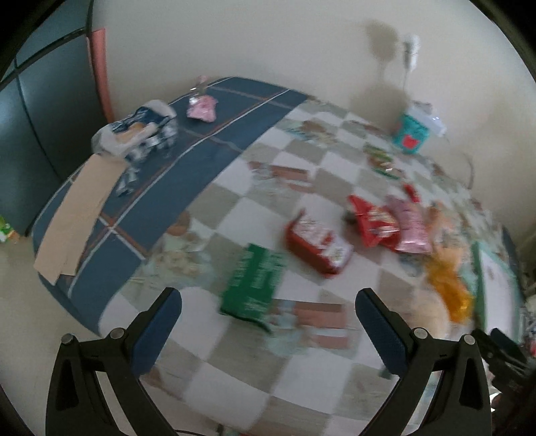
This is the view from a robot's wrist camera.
Prompt: Camera-to-green packet located at <246, 298> range?
Options: 170mm | 120mm
Response: 170mm

Prompt: Jaw opening for the green packet located at <246, 298>?
Options: 40mm | 66mm
Response: 40mm

